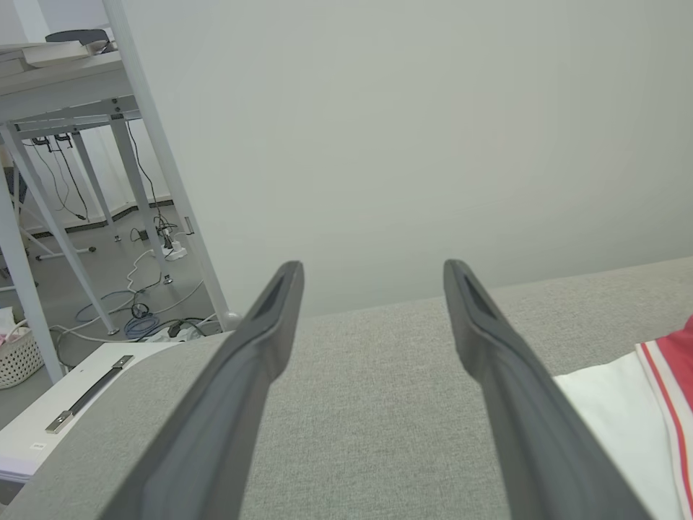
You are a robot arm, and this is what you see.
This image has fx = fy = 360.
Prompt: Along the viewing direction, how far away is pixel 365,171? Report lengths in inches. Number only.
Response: 23.5

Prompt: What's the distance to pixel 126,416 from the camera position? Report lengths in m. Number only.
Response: 0.360

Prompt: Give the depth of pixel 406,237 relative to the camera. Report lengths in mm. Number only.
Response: 650

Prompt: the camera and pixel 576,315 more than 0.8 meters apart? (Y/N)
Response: N

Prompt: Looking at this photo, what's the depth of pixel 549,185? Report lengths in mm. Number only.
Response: 602

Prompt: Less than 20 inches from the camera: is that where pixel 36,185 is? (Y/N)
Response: N

